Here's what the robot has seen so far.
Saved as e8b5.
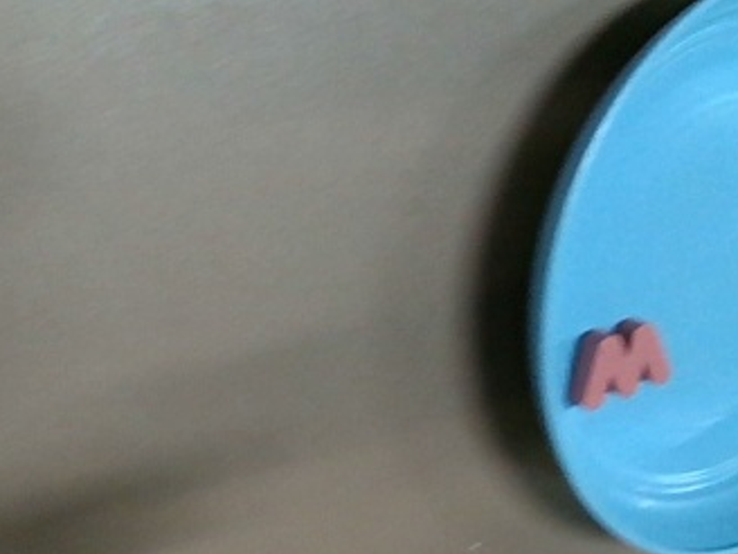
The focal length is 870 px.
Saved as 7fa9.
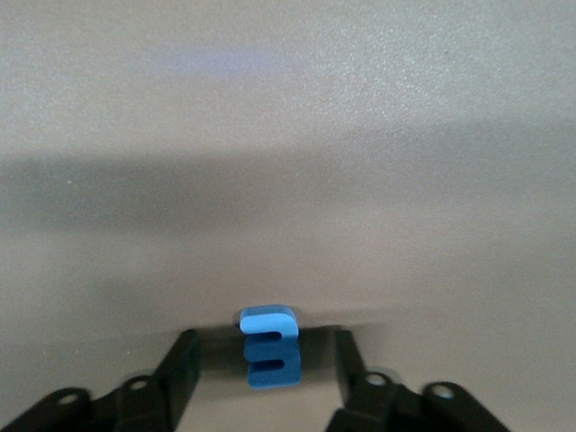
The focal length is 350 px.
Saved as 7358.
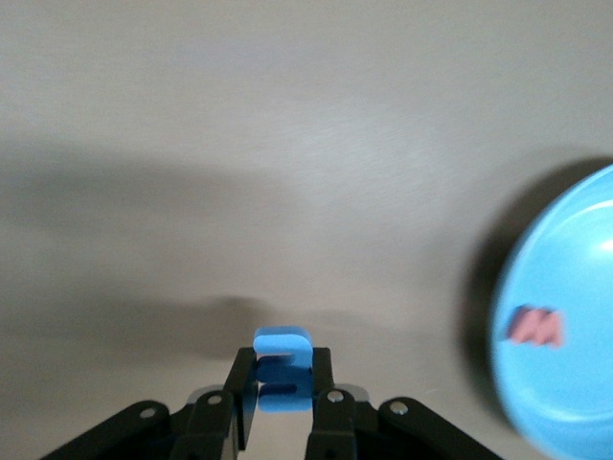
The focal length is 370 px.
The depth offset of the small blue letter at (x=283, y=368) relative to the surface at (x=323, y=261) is -2.3 in.
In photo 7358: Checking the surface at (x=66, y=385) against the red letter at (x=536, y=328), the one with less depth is the surface at (x=66, y=385).
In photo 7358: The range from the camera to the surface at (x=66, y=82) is 6.6 in.
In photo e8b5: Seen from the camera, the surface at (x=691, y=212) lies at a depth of 11.4 in.
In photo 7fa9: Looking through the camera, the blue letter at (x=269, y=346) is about 5.8 in away.
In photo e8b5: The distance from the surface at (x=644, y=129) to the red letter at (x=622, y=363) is 2.9 in.
